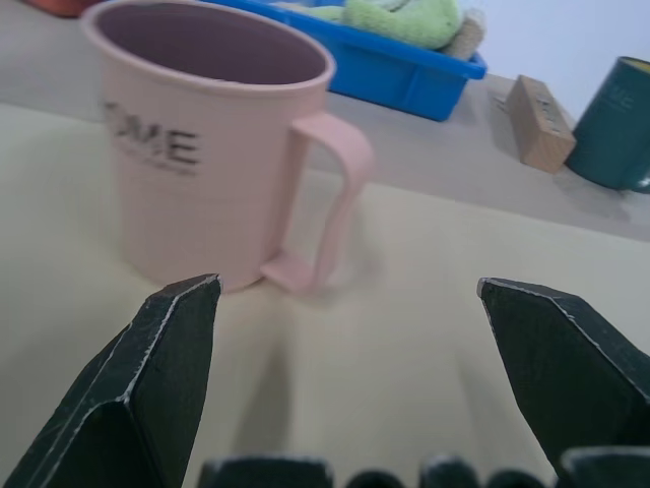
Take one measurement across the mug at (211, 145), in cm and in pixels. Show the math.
True span ≈ 8.1 cm
Opposite edges: (114, 164), (341, 120)
Apparent span = sqrt((341 - 114)^2 + (164 - 120)^2) = 231 px
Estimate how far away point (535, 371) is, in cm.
8.0
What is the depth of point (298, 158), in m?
0.148
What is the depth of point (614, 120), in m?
0.343
